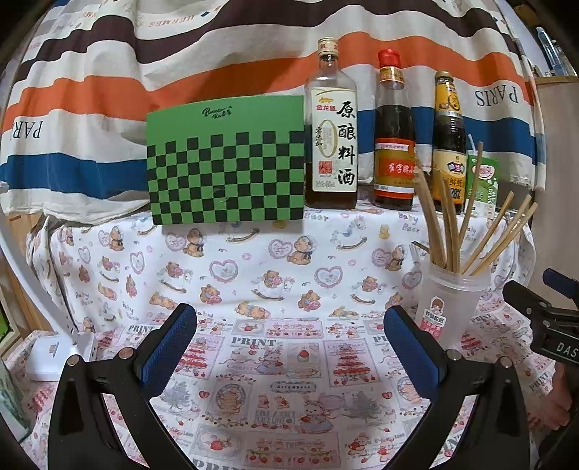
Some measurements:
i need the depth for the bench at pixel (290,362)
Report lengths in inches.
8.5 inches.
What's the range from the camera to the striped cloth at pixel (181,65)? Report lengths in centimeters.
21.1 centimeters.
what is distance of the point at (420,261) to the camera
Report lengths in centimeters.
28.0 centimeters.
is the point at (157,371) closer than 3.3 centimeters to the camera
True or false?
False.
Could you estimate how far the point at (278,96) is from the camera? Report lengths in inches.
7.3 inches.
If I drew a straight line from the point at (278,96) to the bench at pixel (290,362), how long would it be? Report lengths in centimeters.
27.6 centimeters.
